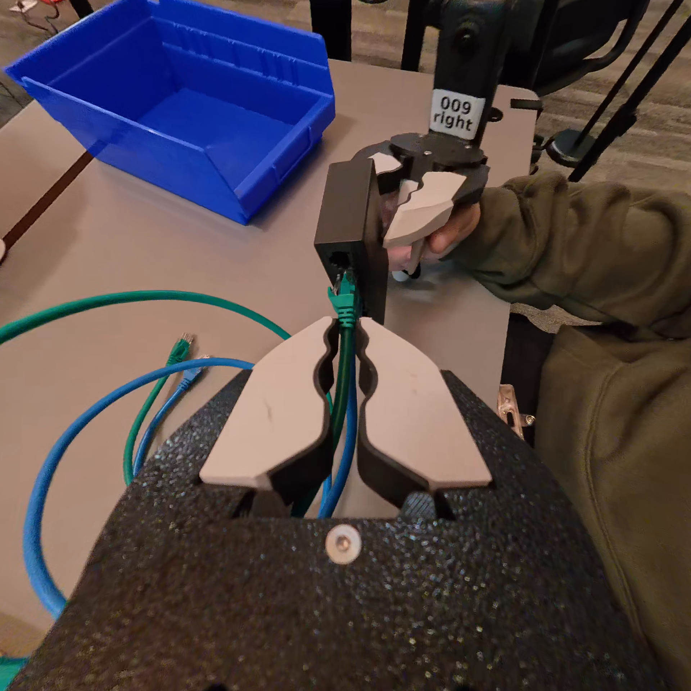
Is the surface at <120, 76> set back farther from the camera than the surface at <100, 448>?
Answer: Yes
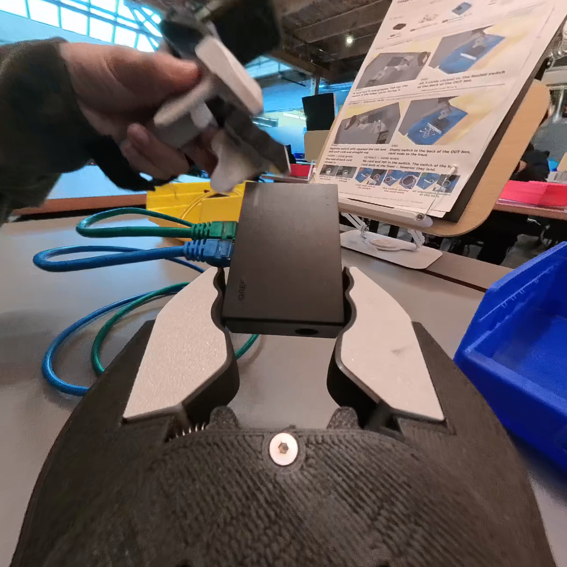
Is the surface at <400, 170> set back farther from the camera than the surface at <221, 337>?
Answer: Yes
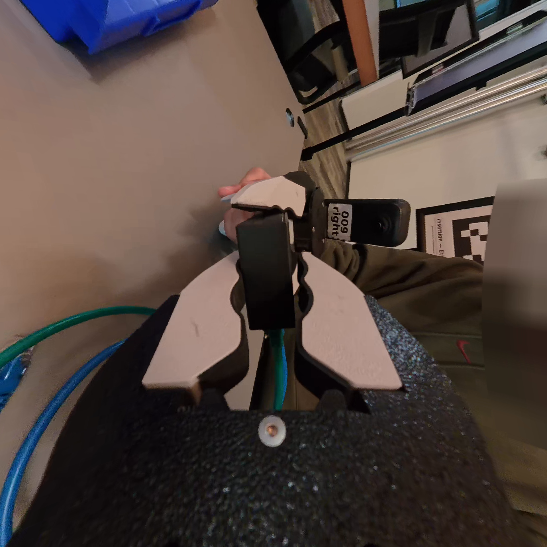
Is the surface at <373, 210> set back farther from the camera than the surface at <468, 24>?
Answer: No
